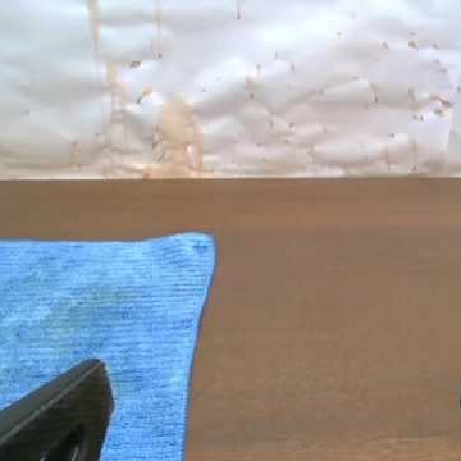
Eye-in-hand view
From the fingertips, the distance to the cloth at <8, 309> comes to 348mm.
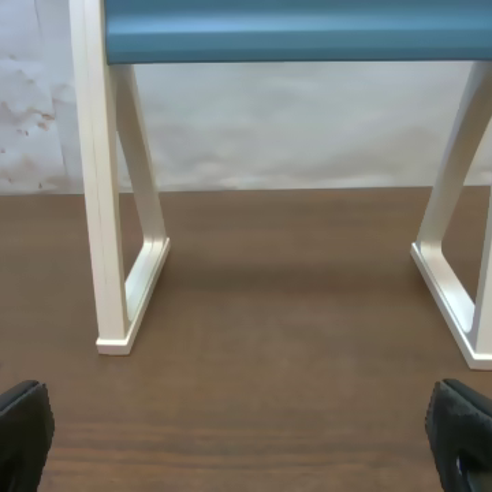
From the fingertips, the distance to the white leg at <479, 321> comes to 284mm.
